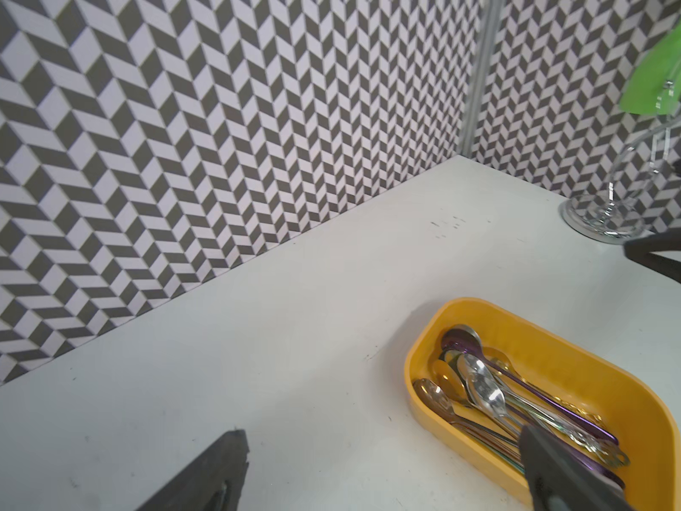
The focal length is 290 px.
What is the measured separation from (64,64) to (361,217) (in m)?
0.450

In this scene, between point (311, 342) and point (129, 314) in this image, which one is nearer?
point (311, 342)

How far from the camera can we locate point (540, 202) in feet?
2.025

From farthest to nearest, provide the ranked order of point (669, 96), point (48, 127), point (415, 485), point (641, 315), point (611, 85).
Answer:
point (611, 85) → point (669, 96) → point (641, 315) → point (48, 127) → point (415, 485)

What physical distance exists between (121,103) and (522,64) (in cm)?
79.5

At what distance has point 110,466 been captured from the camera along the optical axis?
313 millimetres

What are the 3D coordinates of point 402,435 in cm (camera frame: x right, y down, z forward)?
(7.0, 18.8, 30.6)

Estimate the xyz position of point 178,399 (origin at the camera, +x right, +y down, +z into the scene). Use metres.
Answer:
(-0.197, 0.167, 0.359)

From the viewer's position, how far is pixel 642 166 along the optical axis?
21.59 inches

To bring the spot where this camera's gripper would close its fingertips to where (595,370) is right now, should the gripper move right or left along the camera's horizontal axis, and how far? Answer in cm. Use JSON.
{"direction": "right", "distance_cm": 27.2}

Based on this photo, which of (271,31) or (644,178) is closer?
(271,31)

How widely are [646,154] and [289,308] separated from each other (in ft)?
2.471

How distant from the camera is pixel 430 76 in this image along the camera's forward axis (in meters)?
0.637

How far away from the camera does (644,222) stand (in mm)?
541

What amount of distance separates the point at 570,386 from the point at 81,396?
597 millimetres

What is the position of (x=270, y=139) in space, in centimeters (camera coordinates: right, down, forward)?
(-11.0, -17.5, 48.0)

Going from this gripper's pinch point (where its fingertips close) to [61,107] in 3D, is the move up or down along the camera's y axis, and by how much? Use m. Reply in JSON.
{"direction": "up", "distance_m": 0.198}

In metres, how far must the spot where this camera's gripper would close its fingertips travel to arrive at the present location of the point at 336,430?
0.259

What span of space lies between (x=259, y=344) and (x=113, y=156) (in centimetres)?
28.1

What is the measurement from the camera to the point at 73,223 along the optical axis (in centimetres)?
37.5

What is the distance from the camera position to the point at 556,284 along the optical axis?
44.3 centimetres

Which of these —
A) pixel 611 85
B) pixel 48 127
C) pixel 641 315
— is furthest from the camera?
pixel 611 85

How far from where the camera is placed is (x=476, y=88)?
74.3 cm

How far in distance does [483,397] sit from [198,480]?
33.2cm

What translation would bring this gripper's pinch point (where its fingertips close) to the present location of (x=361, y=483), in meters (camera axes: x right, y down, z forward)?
(0.014, 0.162, 0.187)

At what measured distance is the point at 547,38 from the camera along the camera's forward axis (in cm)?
61.1

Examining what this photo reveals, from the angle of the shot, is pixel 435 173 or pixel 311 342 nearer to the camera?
pixel 311 342
